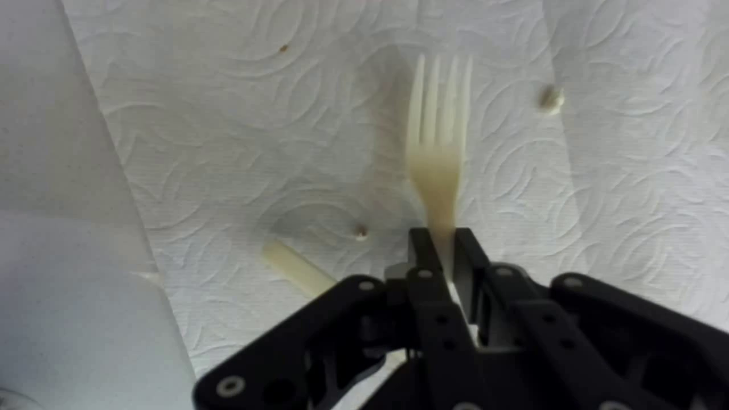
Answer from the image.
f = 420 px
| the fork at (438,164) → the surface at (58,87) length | 14.4 centimeters |
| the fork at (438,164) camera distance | 17.1 centimeters |
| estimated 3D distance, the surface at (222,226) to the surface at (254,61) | 6.5 centimeters |
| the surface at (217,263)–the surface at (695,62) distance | 22.4 centimeters |
